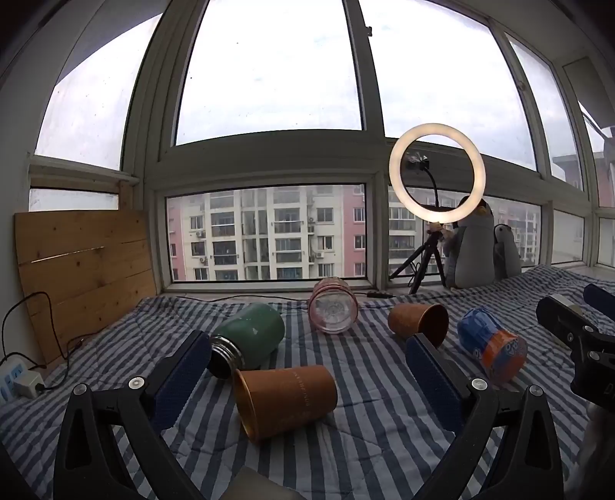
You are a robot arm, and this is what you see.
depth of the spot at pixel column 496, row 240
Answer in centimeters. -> around 61.3 centimetres
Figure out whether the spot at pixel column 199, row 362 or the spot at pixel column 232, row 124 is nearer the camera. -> the spot at pixel column 199, row 362
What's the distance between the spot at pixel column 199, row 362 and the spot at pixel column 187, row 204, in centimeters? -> around 69.5 centimetres
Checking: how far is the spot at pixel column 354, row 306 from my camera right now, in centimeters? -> around 38.0 centimetres
